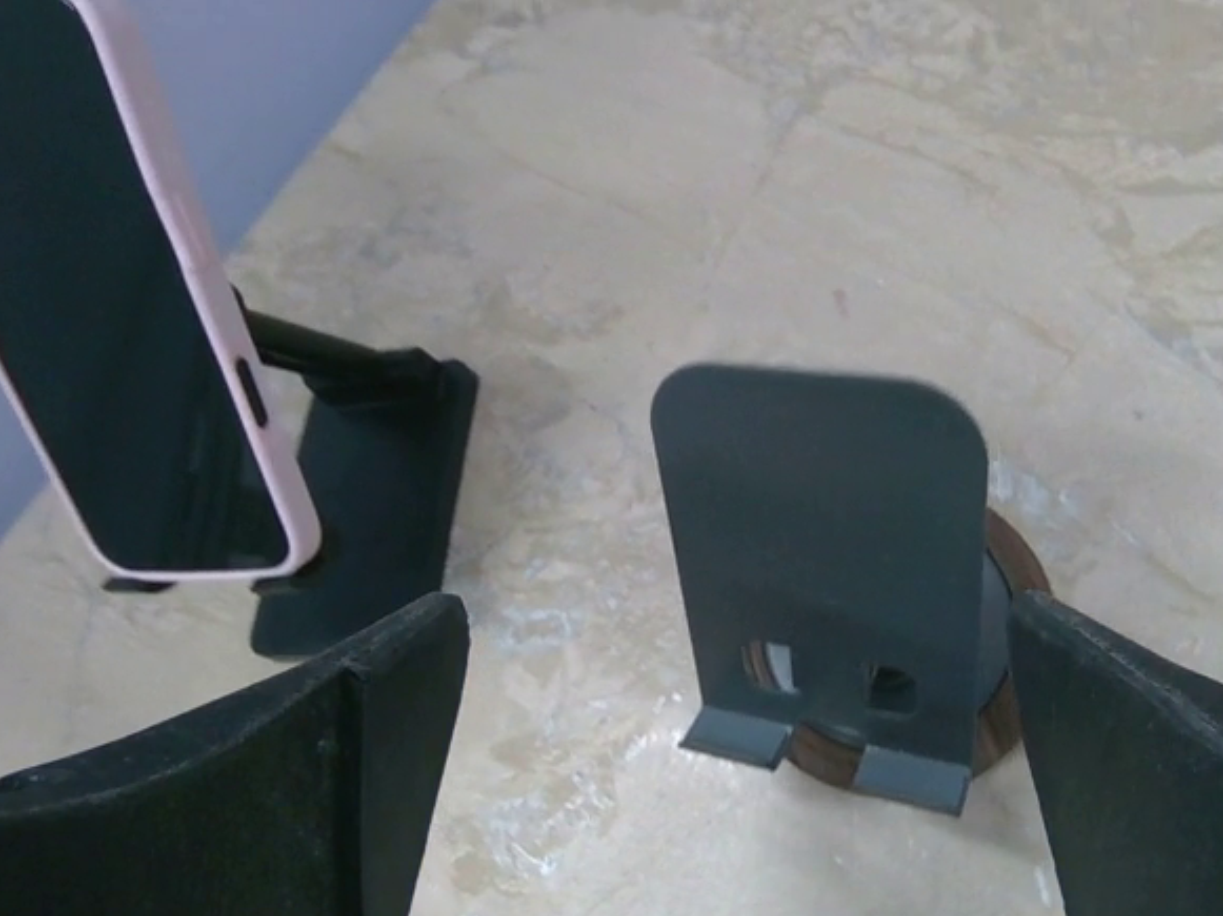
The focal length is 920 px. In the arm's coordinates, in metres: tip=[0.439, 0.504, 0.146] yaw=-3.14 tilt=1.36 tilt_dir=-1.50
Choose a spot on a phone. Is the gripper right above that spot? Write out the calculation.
Phone: pixel (5, 83)
Going straight down, the gripper lands at: (826, 718)
Offset right in the image ≈ -0.158 m
Offset up in the image ≈ 0.124 m
Image right, in the arm's axes = (cos(yaw), sin(yaw)) = (cos(-3.14), sin(-3.14)) = (-1.000, -0.002)
Image up, in the arm's axes = (-sin(yaw), cos(yaw)) = (0.002, -1.000)
Move = offset right × image right + offset up × image up = -0.158 × (-1.000, -0.002) + 0.124 × (0.002, -1.000) = (0.158, -0.124) m
New position = tip + move = (0.439, 0.504) + (0.158, -0.124) = (0.597, 0.380) m
Distance to move = √(0.158² + (-0.124)²) = 0.201 m
Lined up (within 0.02 m)? 0.201 ≥ 0.02, so no
